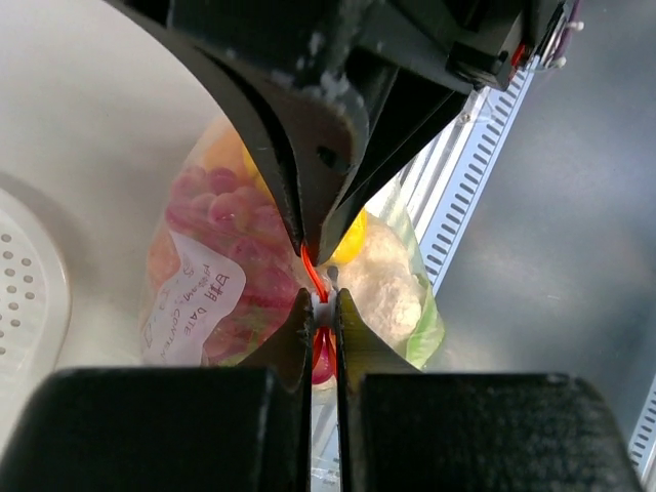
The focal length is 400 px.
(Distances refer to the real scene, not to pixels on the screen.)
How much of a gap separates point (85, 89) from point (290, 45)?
320mm

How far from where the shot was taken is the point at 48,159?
0.960 ft

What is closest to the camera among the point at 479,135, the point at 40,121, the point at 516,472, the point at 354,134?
the point at 516,472

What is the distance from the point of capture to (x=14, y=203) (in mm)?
216

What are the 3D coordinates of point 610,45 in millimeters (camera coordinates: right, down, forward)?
(314, -229, 447)

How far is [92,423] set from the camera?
0.107 feet

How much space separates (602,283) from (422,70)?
19.29 inches

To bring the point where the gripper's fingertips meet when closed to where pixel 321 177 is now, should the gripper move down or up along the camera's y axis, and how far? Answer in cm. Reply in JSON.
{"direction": "up", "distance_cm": 3.5}

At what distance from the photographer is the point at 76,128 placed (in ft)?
0.975

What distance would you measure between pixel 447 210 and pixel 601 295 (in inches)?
9.06

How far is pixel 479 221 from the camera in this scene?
0.405 meters

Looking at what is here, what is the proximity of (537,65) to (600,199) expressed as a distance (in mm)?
168

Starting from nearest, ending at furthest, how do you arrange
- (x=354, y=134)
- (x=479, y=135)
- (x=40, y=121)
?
(x=354, y=134), (x=40, y=121), (x=479, y=135)

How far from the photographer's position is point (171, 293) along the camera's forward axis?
0.577 feet

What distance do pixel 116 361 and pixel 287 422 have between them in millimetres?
318

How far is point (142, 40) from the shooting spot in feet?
1.004

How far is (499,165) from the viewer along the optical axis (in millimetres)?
410

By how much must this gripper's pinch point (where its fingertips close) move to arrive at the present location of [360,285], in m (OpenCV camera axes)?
(0.015, -0.001, 0.038)

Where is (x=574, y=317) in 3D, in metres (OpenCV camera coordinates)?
(0.276, 0.077, 0.451)

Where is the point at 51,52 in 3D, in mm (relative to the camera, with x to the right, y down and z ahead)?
(-204, -143, 290)

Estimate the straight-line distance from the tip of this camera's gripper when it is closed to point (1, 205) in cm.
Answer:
19.2

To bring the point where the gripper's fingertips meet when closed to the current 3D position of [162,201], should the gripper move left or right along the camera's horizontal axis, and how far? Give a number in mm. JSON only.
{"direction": "left", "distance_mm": 132}

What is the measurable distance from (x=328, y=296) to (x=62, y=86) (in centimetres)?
28.3

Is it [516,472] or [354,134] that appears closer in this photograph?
[516,472]

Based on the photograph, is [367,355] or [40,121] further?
[40,121]

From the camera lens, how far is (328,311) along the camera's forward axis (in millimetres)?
122

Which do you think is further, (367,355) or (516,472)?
(367,355)
